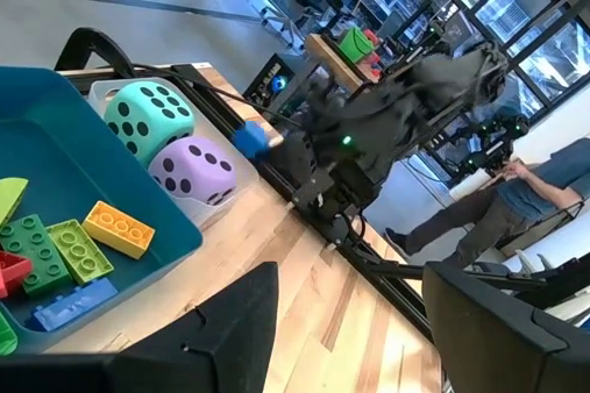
Measured against the claw, the purple die lies left.
The left/right gap between the gripper fingers and the blue brick at [68, 308] measures 21.4 centimeters to the left.
To be level with the blue brick at [68, 308], the gripper must still advance 15.7 centimeters.
The along-axis distance from the fingertips to the purple die works out to 34.1 centimeters.
